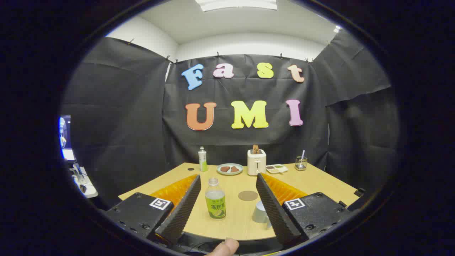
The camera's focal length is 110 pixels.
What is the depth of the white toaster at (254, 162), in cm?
71.2
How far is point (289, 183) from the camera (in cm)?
51.9
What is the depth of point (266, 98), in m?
1.053
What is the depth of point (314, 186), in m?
0.413
